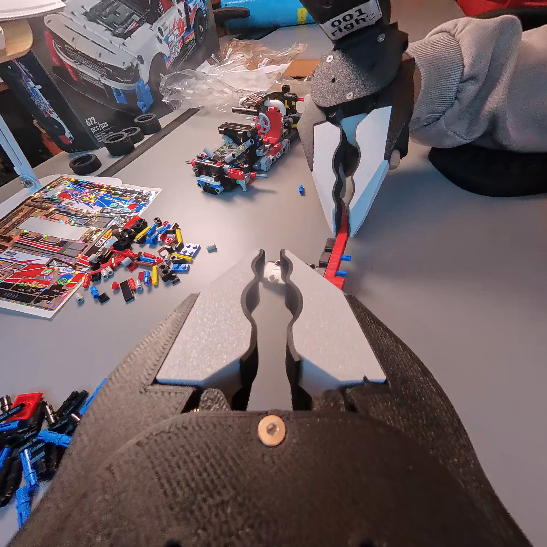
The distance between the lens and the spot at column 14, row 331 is 20 centimetres.
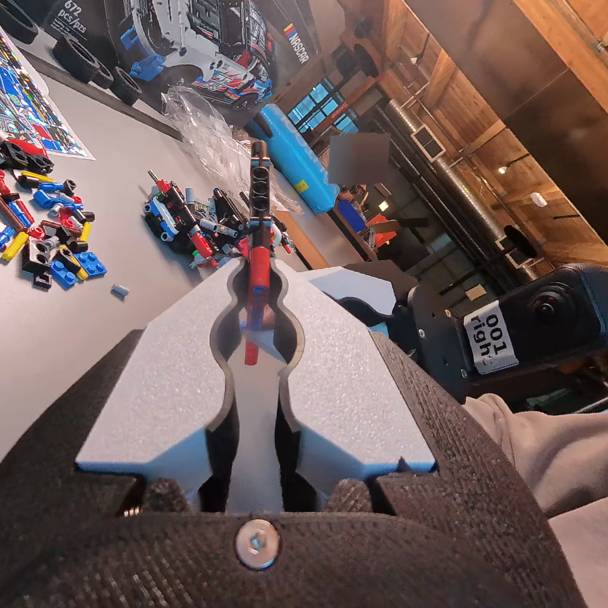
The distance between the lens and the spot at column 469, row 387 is 24 centimetres.
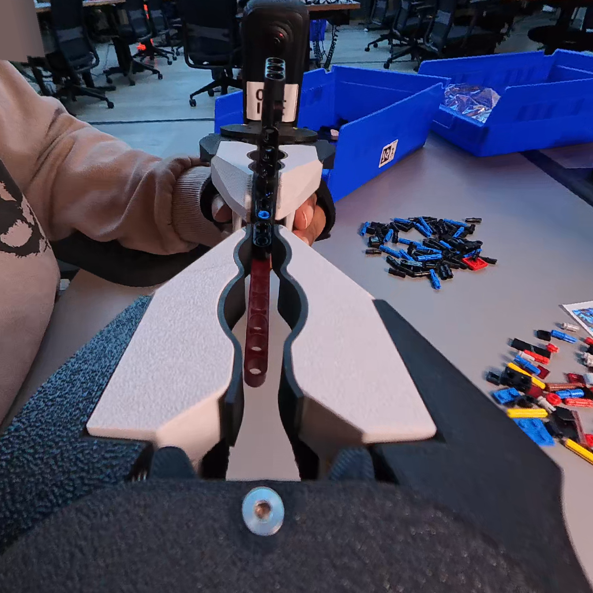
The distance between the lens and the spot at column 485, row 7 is 278 centimetres.
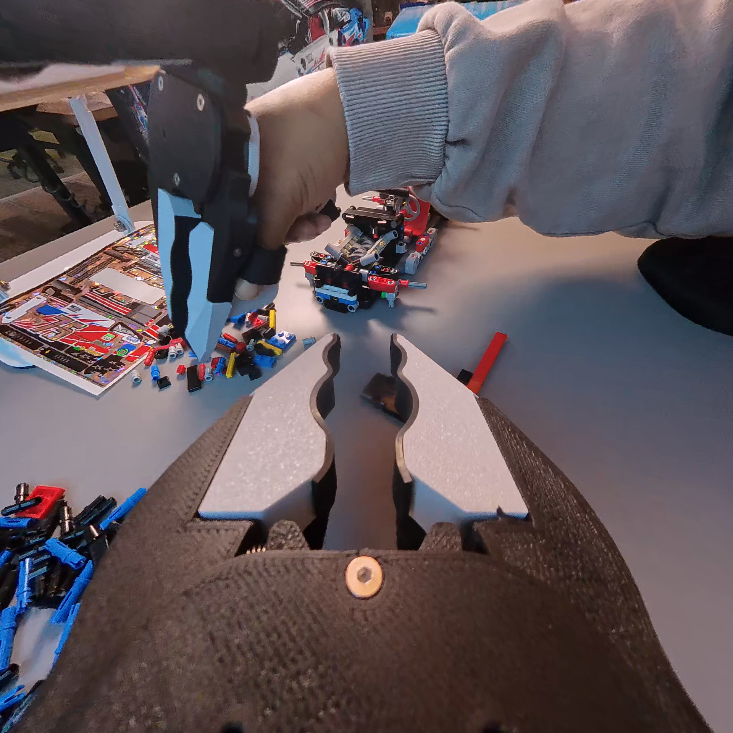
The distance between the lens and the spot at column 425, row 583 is 5 centimetres.
